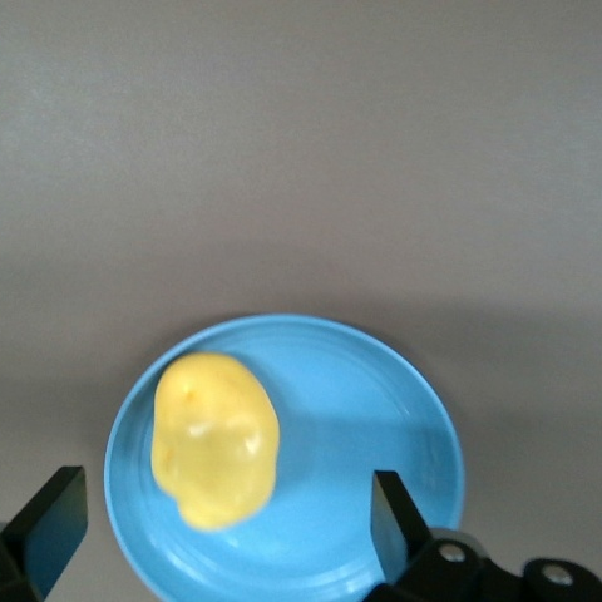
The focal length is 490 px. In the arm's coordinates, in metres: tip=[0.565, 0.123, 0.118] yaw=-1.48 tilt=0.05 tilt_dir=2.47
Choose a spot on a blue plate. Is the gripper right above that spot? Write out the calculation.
Blue plate: at (358, 413)
Where the gripper would land: (247, 399)
Error right in the picture ≈ 0.061 m
Error up in the picture ≈ -0.022 m
Picture right, in the arm's axes = (cos(yaw), sin(yaw)) = (cos(-1.48), sin(-1.48)) = (0.091, -0.996)
Picture up, in the arm's axes = (-sin(yaw), cos(yaw)) = (0.996, 0.091)
Move = error right · picture right + error up · picture up = 0.061 · (0.091, -0.996) + (-0.022) · (0.996, 0.091) = (-0.016, -0.063) m
Target = tip + move = (0.565, 0.123) + (-0.016, -0.063) = (0.549, 0.060) m
Length of the move = √((-0.016)² + (-0.063)²) = 0.065 m
Lined up (within 0.02 m)? 0.065 ≥ 0.02, so no
